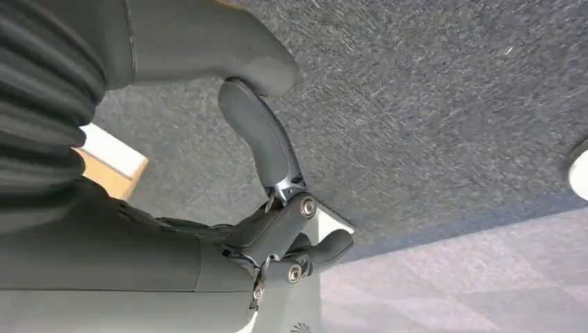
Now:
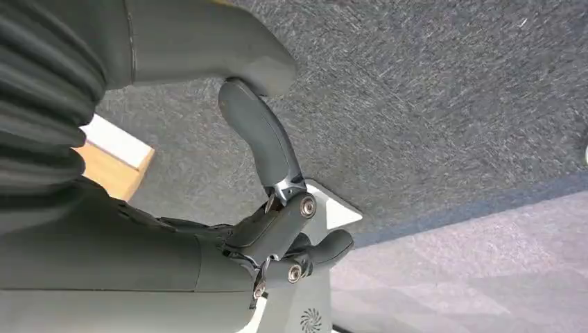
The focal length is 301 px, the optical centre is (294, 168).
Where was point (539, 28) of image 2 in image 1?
[524, 57]
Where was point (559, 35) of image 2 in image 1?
[542, 64]
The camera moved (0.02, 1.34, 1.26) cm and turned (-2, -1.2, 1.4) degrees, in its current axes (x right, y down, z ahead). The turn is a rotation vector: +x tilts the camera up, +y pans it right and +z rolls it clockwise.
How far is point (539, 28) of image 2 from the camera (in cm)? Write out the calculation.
Same point in image 1: (524, 57)
Lens distortion: small
Without the rotation = (524, 57) rotated by (2, 1.2, -1.4) degrees = (534, 37)
Shift in y = 37 - 28 = 9 px, too small to triangulate
Estimated depth ≈ 63.5 cm
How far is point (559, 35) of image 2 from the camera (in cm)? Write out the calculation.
Same point in image 1: (542, 64)
Lens distortion: small
Without the rotation = (542, 64) rotated by (2, 1.2, -1.4) degrees = (553, 44)
Shift in y = 44 - 35 = 9 px, too small to triangulate
Estimated depth ≈ 63.7 cm
